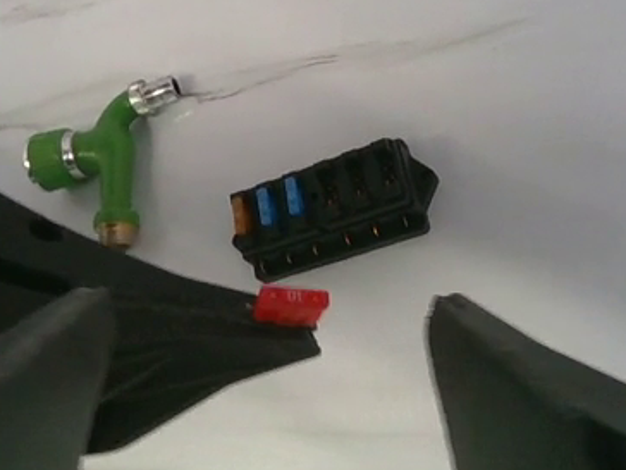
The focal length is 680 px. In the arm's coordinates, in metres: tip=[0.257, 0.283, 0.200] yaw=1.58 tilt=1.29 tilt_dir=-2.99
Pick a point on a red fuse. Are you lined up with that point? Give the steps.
Red fuse: pixel (282, 305)
Going straight down, the gripper lands at: (448, 404)
Error right in the picture ≈ -0.008 m
Error up in the picture ≈ 0.009 m
Picture right, in the arm's axes = (cos(yaw), sin(yaw)) = (cos(1.58), sin(1.58)) = (-0.009, 1.000)
Picture up, in the arm's axes = (-sin(yaw), cos(yaw)) = (-1.000, -0.009)
Move = error right · picture right + error up · picture up = -0.008 · (-0.009, 1.000) + 0.009 · (-1.000, -0.009) = (-0.009, -0.008) m
New position = tip + move = (0.257, 0.283) + (-0.009, -0.008) = (0.248, 0.275) m
Length of the move = √((-0.009)² + (-0.008)²) = 0.012 m
Lined up (within 0.02 m)? 0.012 < 0.02, so yes
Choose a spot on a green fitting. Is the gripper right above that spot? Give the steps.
Green fitting: pixel (64, 159)
Going straight down, the gripper lands at: (448, 404)
Error right in the picture ≈ -0.215 m
Error up in the picture ≈ 0.154 m
Picture right, in the arm's axes = (cos(yaw), sin(yaw)) = (cos(1.58), sin(1.58)) = (-0.009, 1.000)
Picture up, in the arm's axes = (-sin(yaw), cos(yaw)) = (-1.000, -0.009)
Move = error right · picture right + error up · picture up = -0.215 · (-0.009, 1.000) + 0.154 · (-1.000, -0.009) = (-0.152, -0.216) m
New position = tip + move = (0.257, 0.283) + (-0.152, -0.216) = (0.105, 0.067) m
Length of the move = √((-0.152)² + (-0.216)²) = 0.264 m
Lined up (within 0.02 m)? 0.264 ≥ 0.02, so no
